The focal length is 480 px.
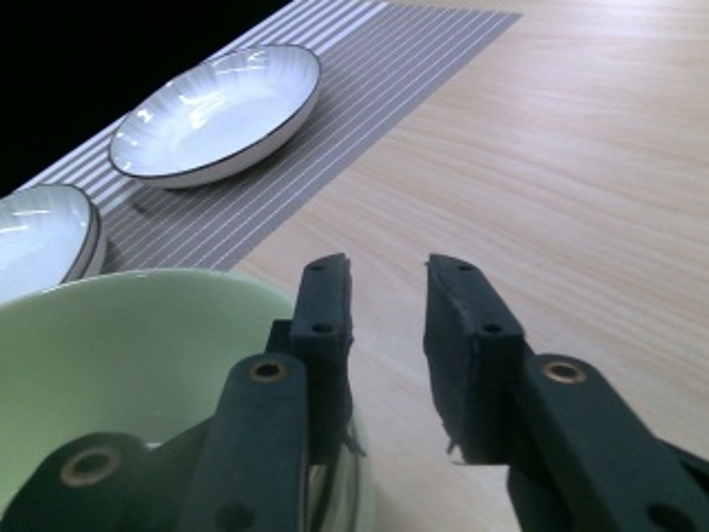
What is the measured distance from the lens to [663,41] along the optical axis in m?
0.316

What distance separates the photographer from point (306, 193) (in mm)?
317

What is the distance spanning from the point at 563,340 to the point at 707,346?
5.0 cm

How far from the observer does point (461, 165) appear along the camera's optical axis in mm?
292

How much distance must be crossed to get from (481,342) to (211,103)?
0.427 m

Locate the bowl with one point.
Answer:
[43,375]

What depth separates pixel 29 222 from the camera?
0.351 meters

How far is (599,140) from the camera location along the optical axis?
0.272 m

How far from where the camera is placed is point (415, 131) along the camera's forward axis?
328 mm

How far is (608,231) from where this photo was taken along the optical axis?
23.1 cm

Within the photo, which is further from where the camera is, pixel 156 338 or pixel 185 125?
pixel 185 125

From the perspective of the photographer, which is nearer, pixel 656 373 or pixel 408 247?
pixel 656 373

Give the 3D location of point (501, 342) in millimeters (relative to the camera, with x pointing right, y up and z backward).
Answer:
(23, -12, -75)

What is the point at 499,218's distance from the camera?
25.6 cm

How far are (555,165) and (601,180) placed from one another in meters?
0.027

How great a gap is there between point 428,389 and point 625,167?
0.160 meters

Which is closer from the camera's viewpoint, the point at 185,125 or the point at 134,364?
the point at 134,364

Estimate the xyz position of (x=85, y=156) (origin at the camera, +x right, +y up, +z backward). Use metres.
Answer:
(-0.261, 0.107, -0.459)
